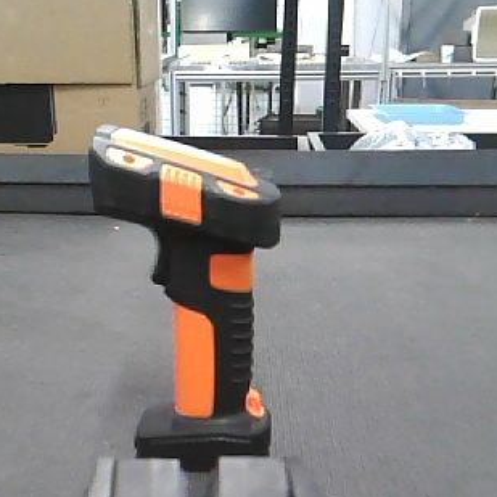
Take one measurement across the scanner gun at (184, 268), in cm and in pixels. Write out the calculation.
True span ≈ 16.7 cm
Endpoints: (184, 145), (184, 454)
Apparent span = 454 - 145 = 309 px
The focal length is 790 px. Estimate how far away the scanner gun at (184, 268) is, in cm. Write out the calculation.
Depth = focal length · true span / apparent span = 790 · 16.7 / 309 = 42.7 cm
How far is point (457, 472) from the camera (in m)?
0.44
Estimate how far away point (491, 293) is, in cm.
72.4
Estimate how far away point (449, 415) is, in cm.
50.4
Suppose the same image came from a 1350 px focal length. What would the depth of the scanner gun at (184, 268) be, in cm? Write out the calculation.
Depth = focal length · true span / apparent span = 1350 · 16.7 / 309 = 73.0 cm
